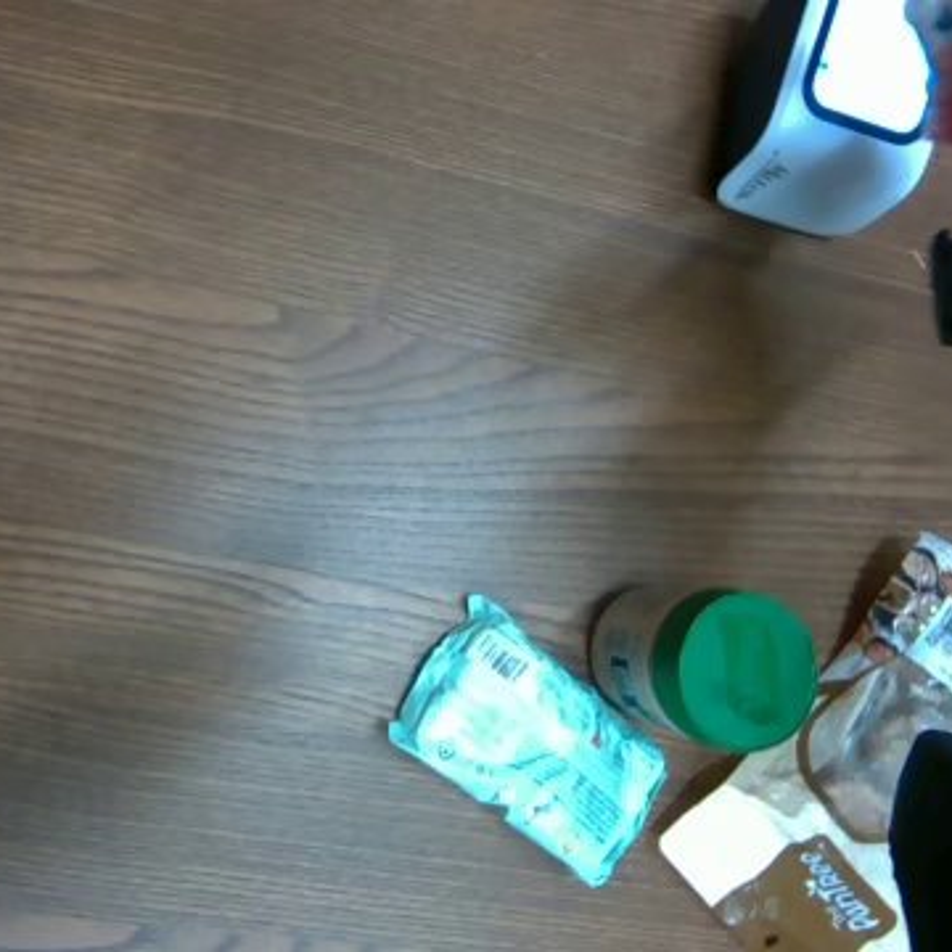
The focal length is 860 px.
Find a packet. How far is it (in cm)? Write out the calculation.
Location: (503, 723)
Edge pixels: (427, 661), (645, 819)
Size in the image = √((645 - 427)² + (819 - 661)²) = 269 px
Physical size ≈ 12.2 cm
Depth = focal length · physical size / size in the image = 860 · 12.2 / 269 = 39.0 cm
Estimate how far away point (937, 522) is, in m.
0.479
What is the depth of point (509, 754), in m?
0.390
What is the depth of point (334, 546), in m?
0.406
